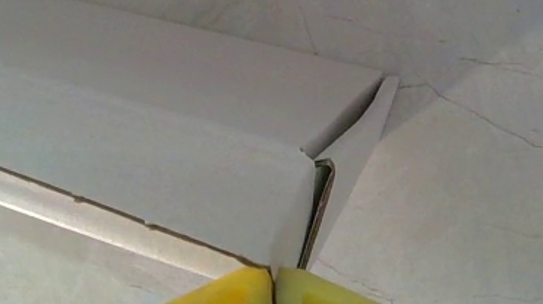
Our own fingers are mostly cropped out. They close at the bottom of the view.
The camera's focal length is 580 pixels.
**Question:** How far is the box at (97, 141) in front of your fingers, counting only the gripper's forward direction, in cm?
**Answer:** 3 cm

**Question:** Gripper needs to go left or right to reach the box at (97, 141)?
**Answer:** Left

